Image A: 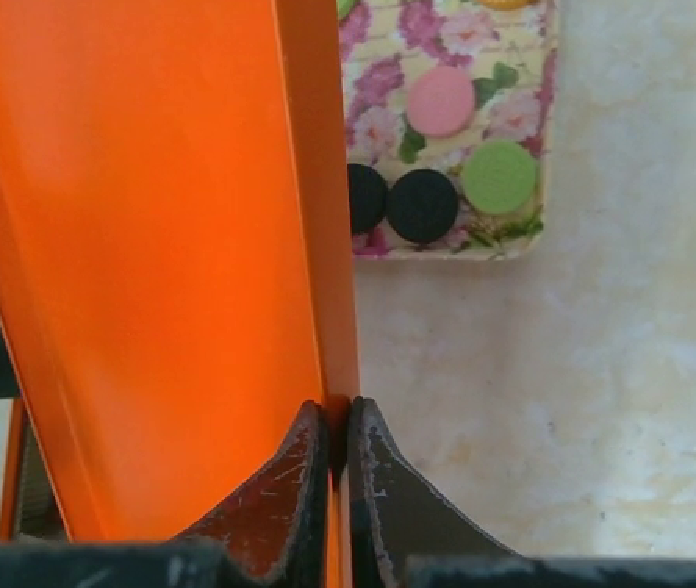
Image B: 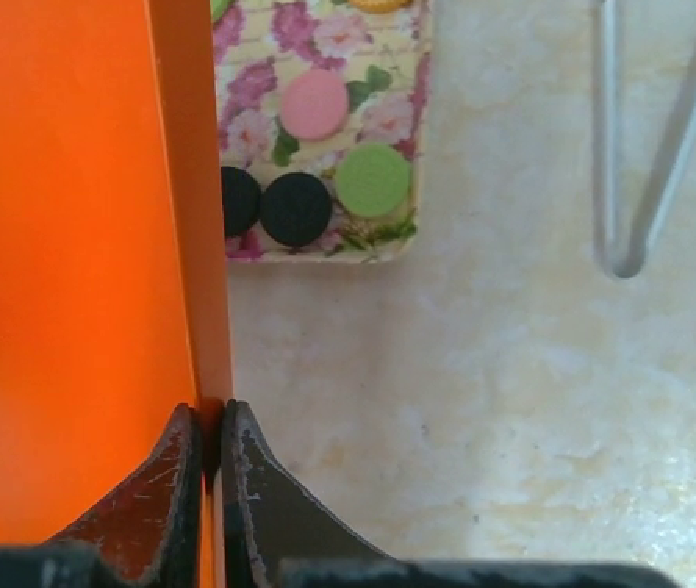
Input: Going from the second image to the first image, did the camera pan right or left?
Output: left
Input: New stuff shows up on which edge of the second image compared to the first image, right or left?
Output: right
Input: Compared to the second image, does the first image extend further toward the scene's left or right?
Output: left
